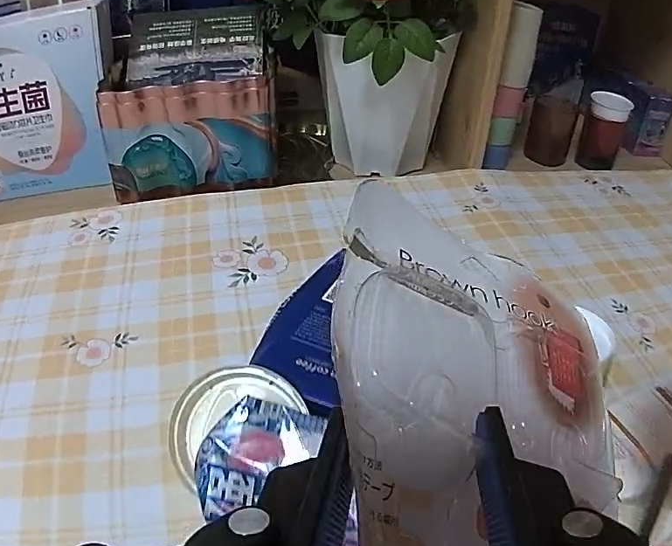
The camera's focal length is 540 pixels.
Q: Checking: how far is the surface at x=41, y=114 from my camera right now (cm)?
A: 57.6 centimetres
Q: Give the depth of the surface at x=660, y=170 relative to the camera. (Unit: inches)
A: 27.8 inches
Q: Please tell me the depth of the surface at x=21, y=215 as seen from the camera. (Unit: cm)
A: 60.9 centimetres
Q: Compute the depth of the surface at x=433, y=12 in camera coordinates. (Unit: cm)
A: 52.1 centimetres
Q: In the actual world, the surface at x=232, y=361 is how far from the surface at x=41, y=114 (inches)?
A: 16.8 inches
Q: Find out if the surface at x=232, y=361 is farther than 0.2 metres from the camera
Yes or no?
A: yes
